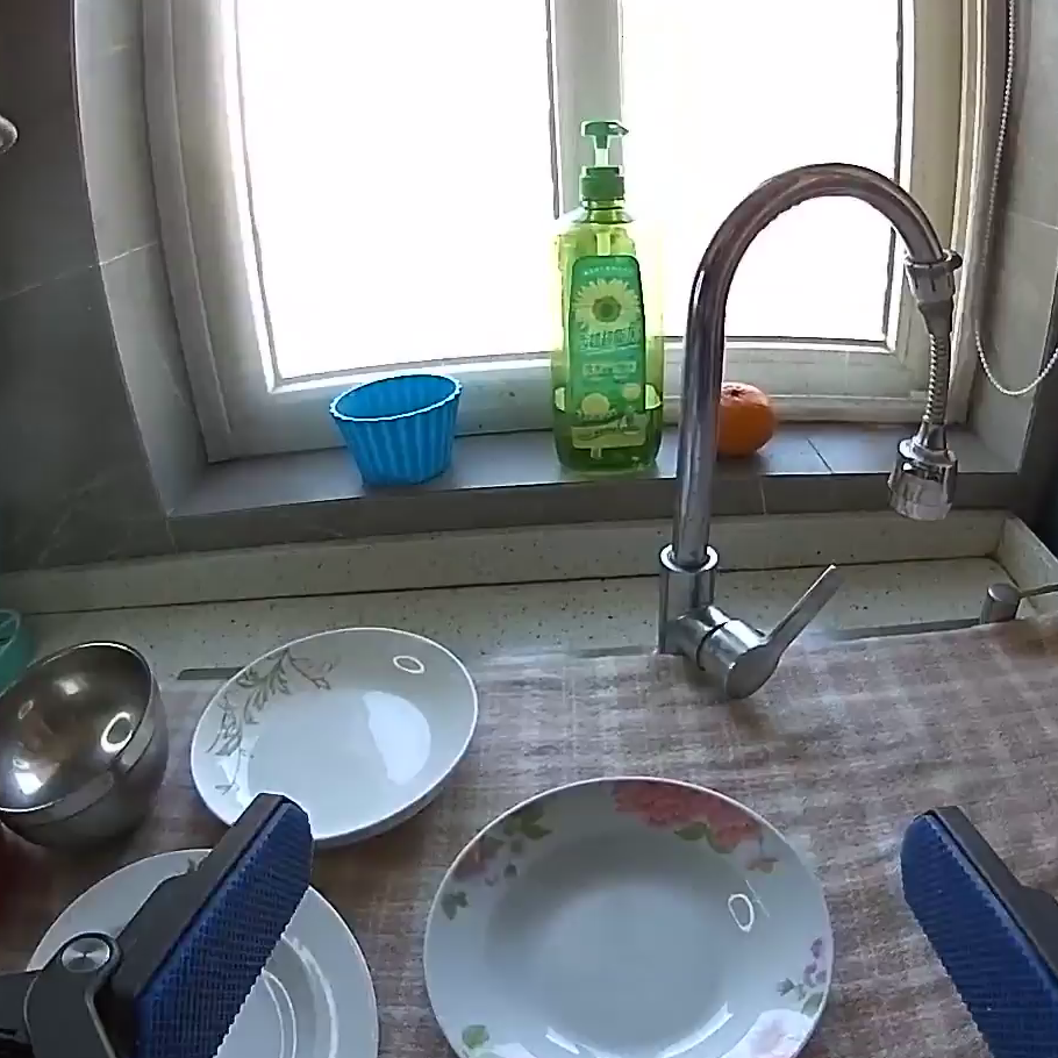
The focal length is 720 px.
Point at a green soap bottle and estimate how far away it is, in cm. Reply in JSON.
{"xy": [608, 347], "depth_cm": 52.9}
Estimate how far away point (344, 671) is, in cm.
46.9
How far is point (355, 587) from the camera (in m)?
0.608
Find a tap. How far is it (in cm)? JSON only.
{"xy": [737, 656], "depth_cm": 42.5}
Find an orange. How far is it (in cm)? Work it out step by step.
Position in the image: (750, 420)
Endpoints: (746, 456), (750, 385)
Size in pixels = sqrt((750 - 746)^2 + (456 - 385)^2) = 71 px
True size ≈ 6.2 cm
Depth = focal length * true size / size in pixels = 720 * 6.2 / 71 = 62.9 cm
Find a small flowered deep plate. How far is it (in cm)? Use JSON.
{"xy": [628, 944], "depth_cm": 31.9}
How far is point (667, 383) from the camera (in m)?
0.668
